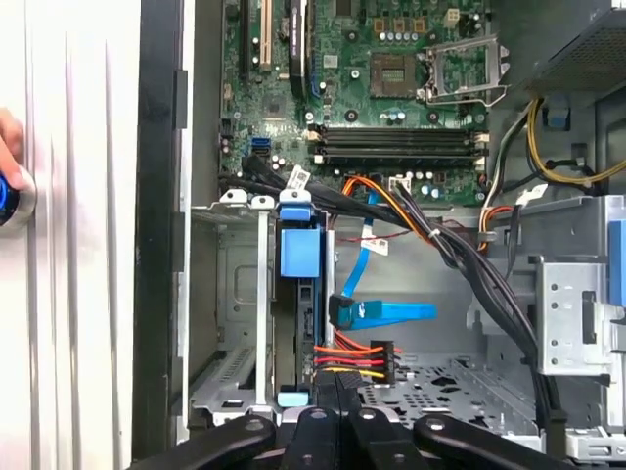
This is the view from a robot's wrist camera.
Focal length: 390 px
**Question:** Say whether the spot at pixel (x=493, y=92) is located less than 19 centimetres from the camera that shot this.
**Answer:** nope

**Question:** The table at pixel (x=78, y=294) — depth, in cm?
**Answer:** approximately 38.1 centimetres

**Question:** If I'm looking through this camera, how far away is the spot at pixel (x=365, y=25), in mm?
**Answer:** approximately 364 millimetres

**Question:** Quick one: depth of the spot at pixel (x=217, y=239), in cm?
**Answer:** approximately 37.2 centimetres

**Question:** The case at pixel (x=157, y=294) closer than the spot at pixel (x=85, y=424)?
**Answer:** yep

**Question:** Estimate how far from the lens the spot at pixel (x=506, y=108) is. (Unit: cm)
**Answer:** approximately 36.6 centimetres

